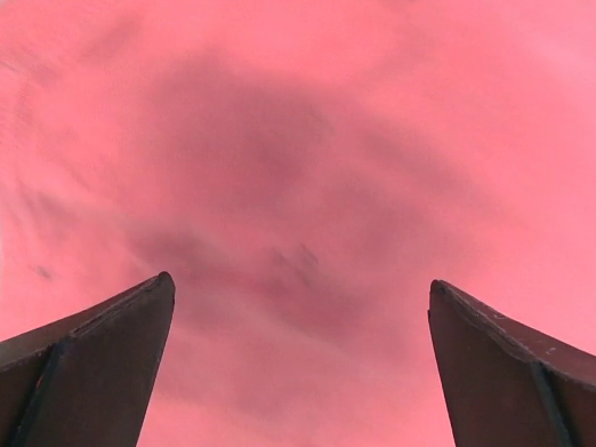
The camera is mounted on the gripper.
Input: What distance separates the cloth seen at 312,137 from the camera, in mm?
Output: 186 mm.
